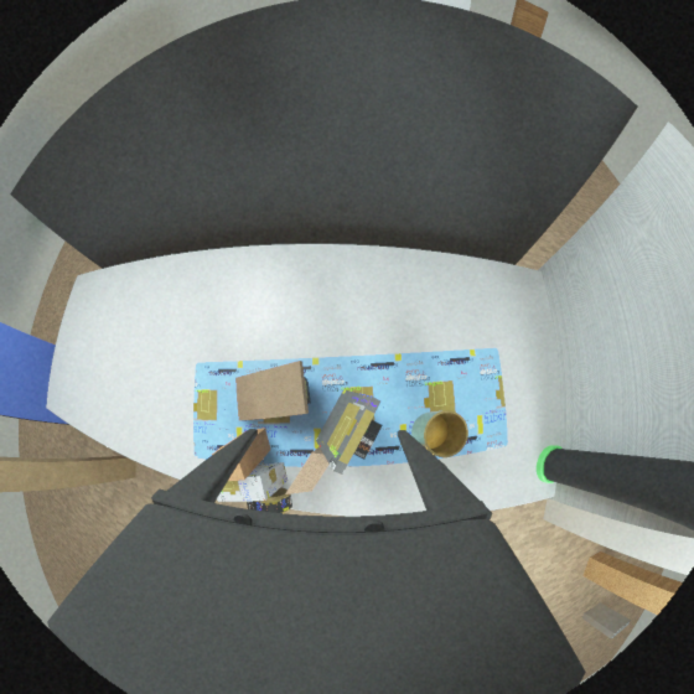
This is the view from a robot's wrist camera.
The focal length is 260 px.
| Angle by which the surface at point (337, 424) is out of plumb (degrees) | 19 |
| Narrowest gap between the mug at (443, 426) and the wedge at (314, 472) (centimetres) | 13.9 |
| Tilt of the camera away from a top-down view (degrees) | 15 |
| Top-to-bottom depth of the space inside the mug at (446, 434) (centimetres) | 9.0 |
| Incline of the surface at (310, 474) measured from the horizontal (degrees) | 68 |
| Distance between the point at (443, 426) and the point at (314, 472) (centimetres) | 25.8 |
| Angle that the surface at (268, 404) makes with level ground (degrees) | 23 |
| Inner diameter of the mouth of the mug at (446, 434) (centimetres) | 7.0 |
